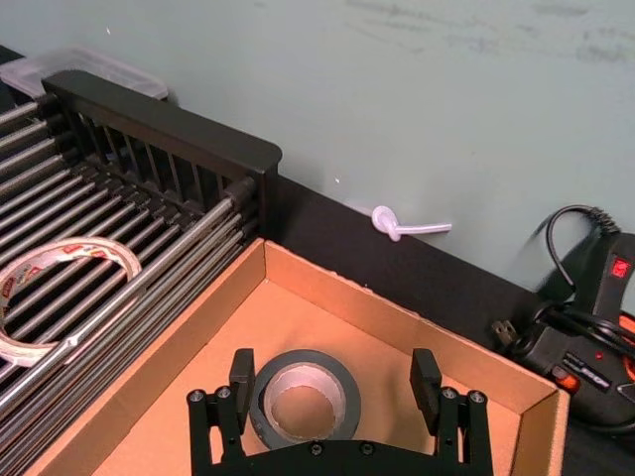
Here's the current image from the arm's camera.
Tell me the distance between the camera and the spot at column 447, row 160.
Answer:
The depth is 28.2 cm.
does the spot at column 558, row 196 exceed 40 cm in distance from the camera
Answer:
no
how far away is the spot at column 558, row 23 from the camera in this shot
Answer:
That's 20.0 cm.
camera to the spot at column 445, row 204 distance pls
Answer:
The spot at column 445, row 204 sits about 30.6 cm away.
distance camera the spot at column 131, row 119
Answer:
The depth is 27.5 cm.
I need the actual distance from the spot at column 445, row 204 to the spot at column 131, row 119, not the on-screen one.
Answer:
About 24.1 cm.
